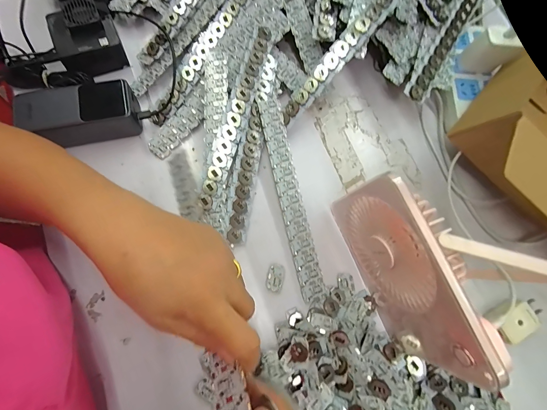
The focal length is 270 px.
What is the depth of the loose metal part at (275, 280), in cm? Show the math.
Edges: (278, 263), (272, 292)
Physical size ≈ 3.5 cm
Size in pixels = √((278 - 272)² + (292 - 263)²) = 30 px
Depth = focal length × physical size / size in pixels = 270 × 3.5 / 30 = 31.5 cm
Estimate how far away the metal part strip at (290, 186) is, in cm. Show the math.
Edges: (265, 99), (315, 298)
Physical size ≈ 25.5 cm
Size in pixels = √((315 - 265)² + (298 - 99)²) = 205 px
Depth = focal length × physical size / size in pixels = 270 × 25.5 / 205 = 33.6 cm
